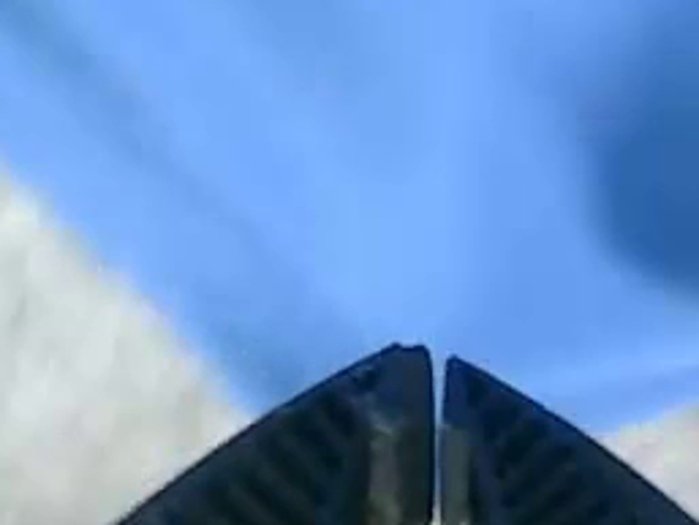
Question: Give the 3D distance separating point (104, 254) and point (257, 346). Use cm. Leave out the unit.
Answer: 2.5

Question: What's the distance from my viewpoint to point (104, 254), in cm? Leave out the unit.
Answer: 17.7

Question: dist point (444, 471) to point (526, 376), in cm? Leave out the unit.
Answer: 5.1

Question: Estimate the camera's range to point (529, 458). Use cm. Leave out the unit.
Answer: 11.6

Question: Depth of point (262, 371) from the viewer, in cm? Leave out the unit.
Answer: 18.5

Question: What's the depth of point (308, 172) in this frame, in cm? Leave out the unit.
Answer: 15.8

